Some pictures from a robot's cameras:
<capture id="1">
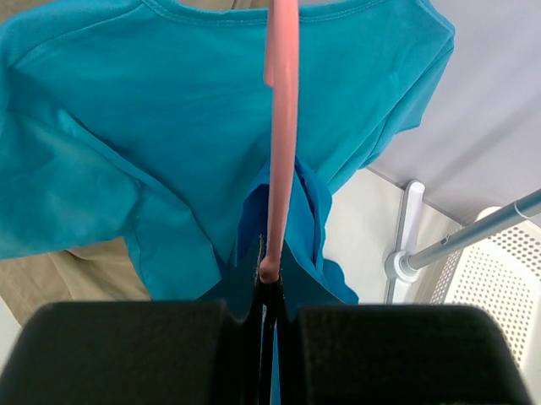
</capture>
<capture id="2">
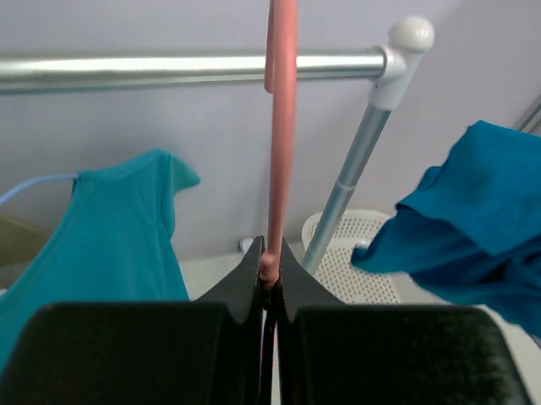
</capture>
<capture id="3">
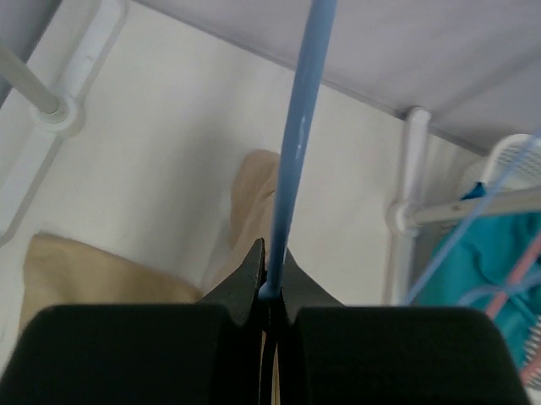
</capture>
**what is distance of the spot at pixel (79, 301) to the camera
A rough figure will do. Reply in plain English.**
The picture puts the spot at pixel (79, 301) at a depth of 0.41 m.

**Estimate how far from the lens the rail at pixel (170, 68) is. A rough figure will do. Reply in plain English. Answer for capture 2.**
The depth of the rail at pixel (170, 68) is 0.17 m.

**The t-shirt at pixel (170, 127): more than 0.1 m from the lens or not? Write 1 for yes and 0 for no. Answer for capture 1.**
1

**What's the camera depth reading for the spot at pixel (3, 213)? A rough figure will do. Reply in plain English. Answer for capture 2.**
From where the picture was taken, the spot at pixel (3, 213) is about 0.45 m away.

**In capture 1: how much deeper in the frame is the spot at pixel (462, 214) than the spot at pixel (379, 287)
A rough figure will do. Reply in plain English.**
Along the optical axis, the spot at pixel (462, 214) is offset behind the spot at pixel (379, 287) by 0.11 m.

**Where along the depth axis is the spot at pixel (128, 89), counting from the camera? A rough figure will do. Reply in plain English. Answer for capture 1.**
The distance from the camera to the spot at pixel (128, 89) is 0.25 m.

